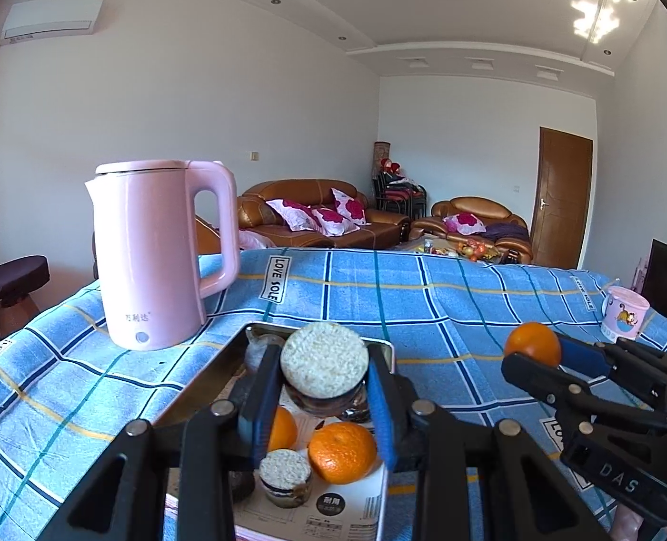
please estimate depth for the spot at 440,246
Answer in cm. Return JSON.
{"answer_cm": 210.5}

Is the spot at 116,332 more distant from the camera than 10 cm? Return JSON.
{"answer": true}

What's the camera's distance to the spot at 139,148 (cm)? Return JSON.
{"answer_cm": 168.1}

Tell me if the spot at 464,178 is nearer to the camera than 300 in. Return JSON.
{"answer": true}

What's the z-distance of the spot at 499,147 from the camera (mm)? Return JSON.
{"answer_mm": 3474}

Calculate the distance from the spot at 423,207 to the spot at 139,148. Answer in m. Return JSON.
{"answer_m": 3.693}

